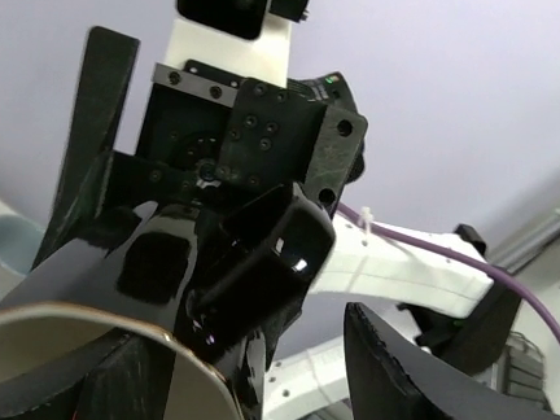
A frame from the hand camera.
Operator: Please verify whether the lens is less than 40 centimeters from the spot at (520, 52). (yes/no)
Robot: no
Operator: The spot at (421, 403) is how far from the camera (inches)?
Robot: 3 inches
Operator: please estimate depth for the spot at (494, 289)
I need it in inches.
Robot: 17 inches
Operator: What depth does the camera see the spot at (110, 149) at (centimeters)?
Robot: 21 centimeters
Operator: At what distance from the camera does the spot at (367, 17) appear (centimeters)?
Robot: 67 centimeters
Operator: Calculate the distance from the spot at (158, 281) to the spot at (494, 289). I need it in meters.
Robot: 0.38 meters
